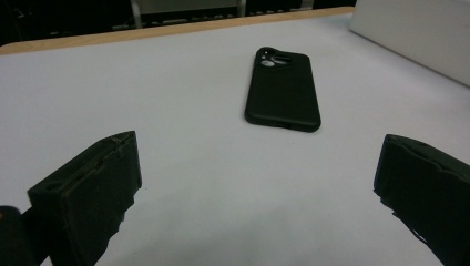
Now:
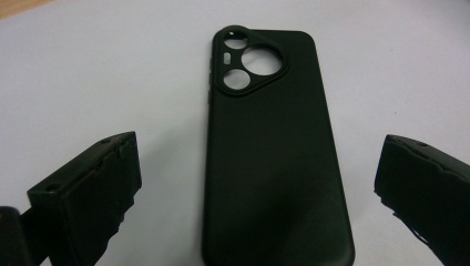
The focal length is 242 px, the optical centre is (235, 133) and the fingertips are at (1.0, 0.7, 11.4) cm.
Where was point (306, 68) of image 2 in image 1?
[303, 65]
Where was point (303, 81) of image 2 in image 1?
[301, 68]
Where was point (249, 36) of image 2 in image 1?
[276, 51]
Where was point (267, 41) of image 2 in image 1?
[285, 53]
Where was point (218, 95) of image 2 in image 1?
[257, 67]
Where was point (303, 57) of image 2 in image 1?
[302, 62]
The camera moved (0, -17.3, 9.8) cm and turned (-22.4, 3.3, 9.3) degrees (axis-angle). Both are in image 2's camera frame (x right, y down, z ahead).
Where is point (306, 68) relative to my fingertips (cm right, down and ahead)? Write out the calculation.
In image 1: (303, 65)
Lens distortion: small
Without the rotation = (303, 65) rotated by (22.4, -3.3, -9.3) degrees = (279, -67)
Shift in y = -67 - 68 = -135 px
Pixels from centre = -67 - 133 = -200 px
Depth = (focal length * move down - pixels from centre * move ahead) / shift = (242 * (-17.3) - (-200) * 9.8) / (-135) = (-4186.6 - (-1960)) / (-135) = -2226.6 / (-135) = 16.5 cm
Right of the camera = (x - centre x) * depth / focal length = (306 - 235) * 16.5 / 242 = 4.8 cm
Down from the camera = (y - centre y) * depth / focal length = (68 - 133) * 16.5 / 242 = -4.4 cm
From the fingertips = (right, down, depth) - fingertips = (4.8, -4.4, 16.5) - (1.0, 0.7, 11.4) = (3.8, -5.1, 5.1) cm
If I closed now, would that point be between the fingertips? no
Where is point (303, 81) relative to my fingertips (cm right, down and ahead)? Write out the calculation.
In image 1: (301, 68)
Lens distortion: small
Without the rotation = (301, 68) rotated by (22.4, -3.3, -9.3) degrees = (277, -62)
Shift in y = -62 - 81 = -143 px
Pixels from centre = -62 - 133 = -195 px
Depth = (focal length * move down - pixels from centre * move ahead) / shift = (242 * (-17.3) - (-195) * 9.8) / (-143) = (-4186.6 - (-1911)) / (-143) = -2275.6 / (-143) = 15.9 cm
Right of the camera = (x - centre x) * depth / focal length = (303 - 235) * 15.9 / 242 = 4.5 cm
Down from the camera = (y - centre y) * depth / focal length = (81 - 133) * 15.9 / 242 = -3.4 cm
From the fingertips = (right, down, depth) - fingertips = (4.5, -3.4, 15.9) - (1.0, 0.7, 11.4) = (3.5, -4.1, 4.5) cm
If I closed now, would that point be between the fingertips? no
